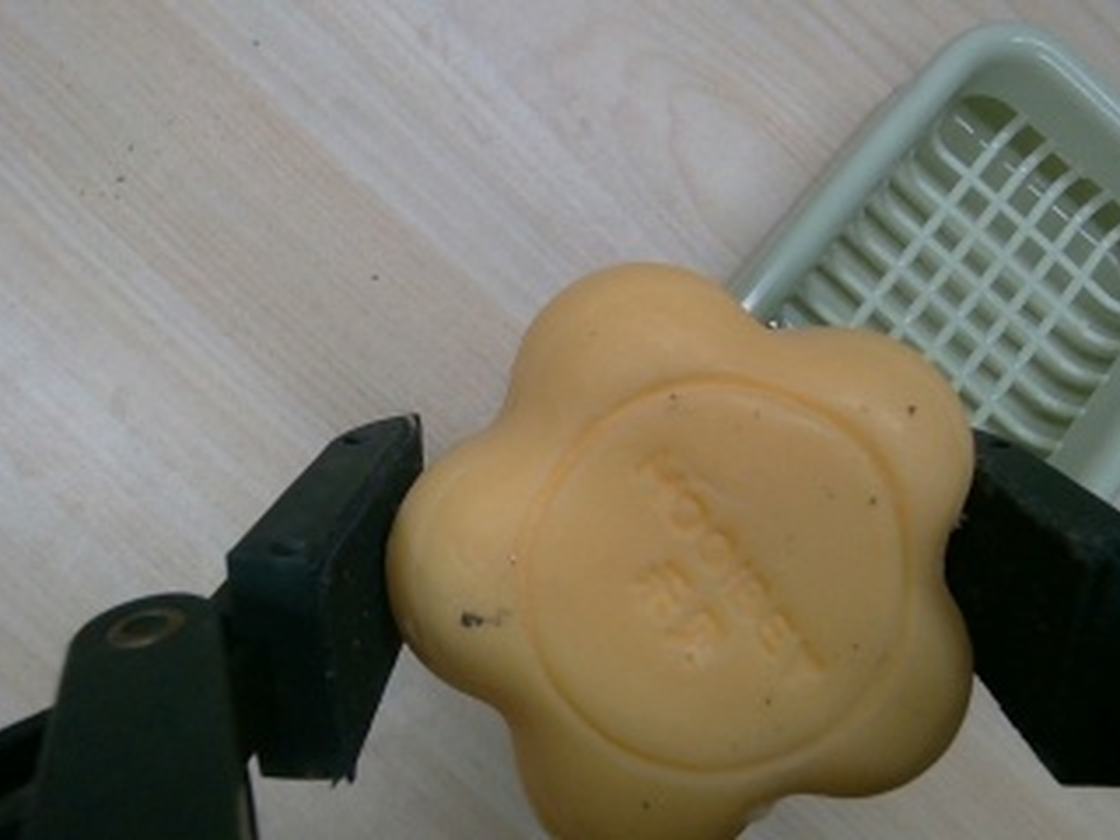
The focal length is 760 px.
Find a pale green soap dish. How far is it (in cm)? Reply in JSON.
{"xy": [1023, 239], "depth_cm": 18.1}
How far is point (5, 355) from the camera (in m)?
0.16
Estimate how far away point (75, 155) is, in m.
0.16
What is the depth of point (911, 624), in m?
0.07
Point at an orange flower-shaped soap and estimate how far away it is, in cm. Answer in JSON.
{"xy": [687, 551], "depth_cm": 7.3}
